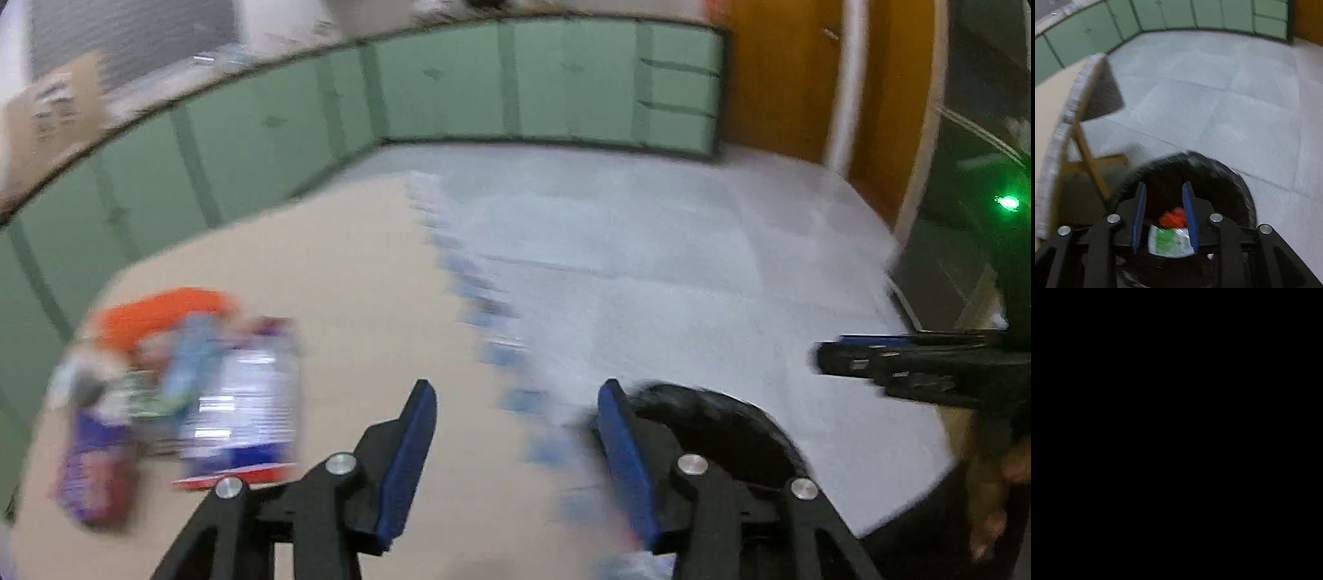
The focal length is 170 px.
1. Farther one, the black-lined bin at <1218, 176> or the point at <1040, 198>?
black-lined bin at <1218, 176>
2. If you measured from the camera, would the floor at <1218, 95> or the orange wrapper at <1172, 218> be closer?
orange wrapper
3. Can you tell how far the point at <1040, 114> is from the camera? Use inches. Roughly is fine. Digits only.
11
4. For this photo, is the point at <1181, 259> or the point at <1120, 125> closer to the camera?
point at <1181, 259>
